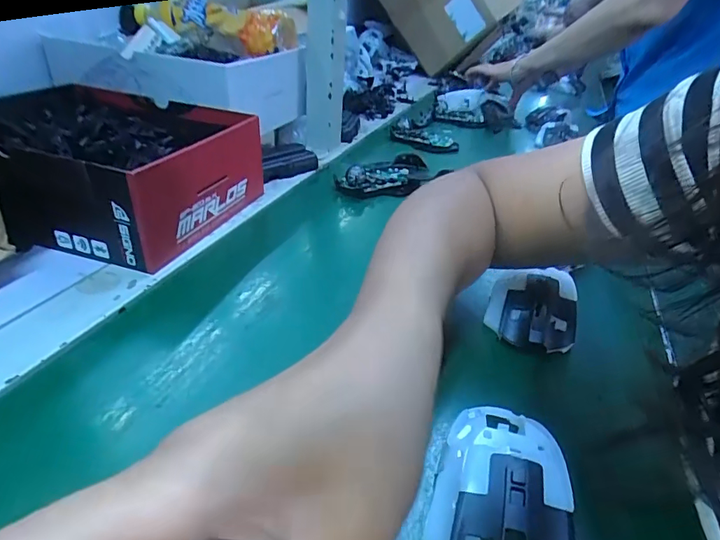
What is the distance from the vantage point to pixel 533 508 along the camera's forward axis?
209 millimetres

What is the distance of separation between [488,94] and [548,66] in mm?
116

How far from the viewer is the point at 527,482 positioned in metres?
0.21

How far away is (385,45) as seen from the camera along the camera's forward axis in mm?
1113

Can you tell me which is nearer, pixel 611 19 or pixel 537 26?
pixel 611 19

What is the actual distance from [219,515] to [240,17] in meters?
0.61

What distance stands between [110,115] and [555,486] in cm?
55.9

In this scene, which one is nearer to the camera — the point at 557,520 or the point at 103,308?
the point at 557,520

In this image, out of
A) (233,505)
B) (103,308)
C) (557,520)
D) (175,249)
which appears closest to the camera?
(233,505)

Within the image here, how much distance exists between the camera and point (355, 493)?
12.4cm

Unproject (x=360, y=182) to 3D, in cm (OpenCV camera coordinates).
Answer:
(0.2, -10.5, 56.2)

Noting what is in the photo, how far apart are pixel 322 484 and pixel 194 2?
0.66m

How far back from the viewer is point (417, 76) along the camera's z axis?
3.626ft

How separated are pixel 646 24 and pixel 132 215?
0.67 m

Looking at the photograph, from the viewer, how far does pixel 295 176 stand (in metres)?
0.59

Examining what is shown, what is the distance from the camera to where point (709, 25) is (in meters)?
0.68

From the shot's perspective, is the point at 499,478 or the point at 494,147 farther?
the point at 494,147

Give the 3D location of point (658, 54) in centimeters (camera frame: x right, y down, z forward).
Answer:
(49.0, -35.3, 73.7)

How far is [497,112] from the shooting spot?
0.85 m

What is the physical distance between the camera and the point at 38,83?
1.933 feet

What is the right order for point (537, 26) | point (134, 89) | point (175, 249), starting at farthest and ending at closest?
1. point (537, 26)
2. point (134, 89)
3. point (175, 249)

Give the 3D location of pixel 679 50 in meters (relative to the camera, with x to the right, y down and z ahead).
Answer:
(0.507, -0.348, 0.710)

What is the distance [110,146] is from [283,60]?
0.22m
